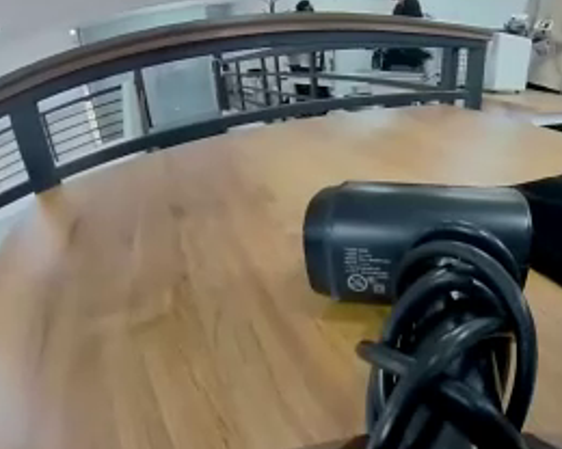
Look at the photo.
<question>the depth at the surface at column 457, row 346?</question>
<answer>about 7.7 cm</answer>
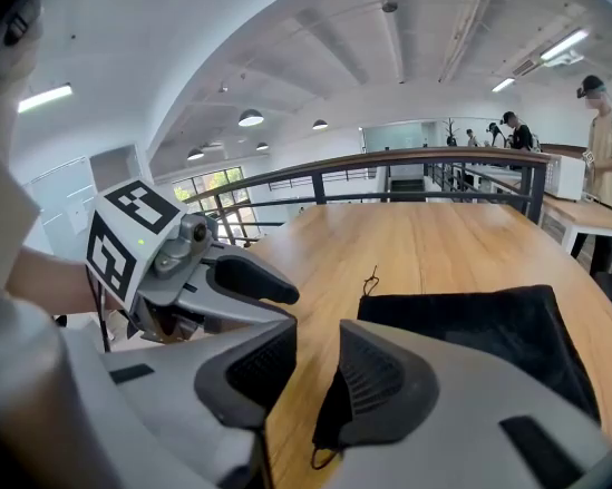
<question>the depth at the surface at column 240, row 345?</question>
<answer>about 7.2 cm</answer>
